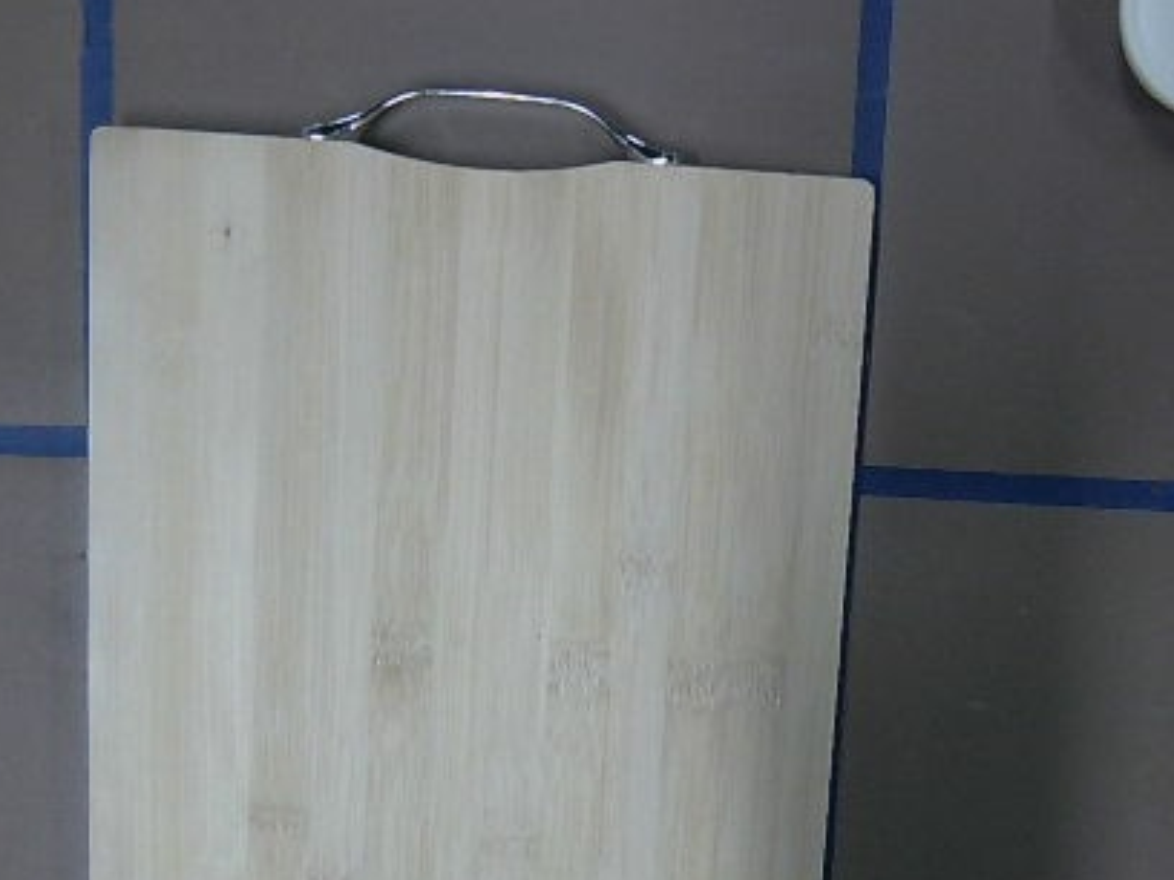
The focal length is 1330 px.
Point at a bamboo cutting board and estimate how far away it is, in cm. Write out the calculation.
Position in the image: (464, 645)
Endpoints: (88, 667), (834, 709)
Size in the image = √((834 - 88)² + (709 - 667)²) = 747 px
Physical size ≈ 24.3 cm
Depth = focal length · physical size / size in the image = 1330 · 24.3 / 747 = 43.3 cm
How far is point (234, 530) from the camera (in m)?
0.43
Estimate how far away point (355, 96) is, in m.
0.42
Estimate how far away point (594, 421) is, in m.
0.42
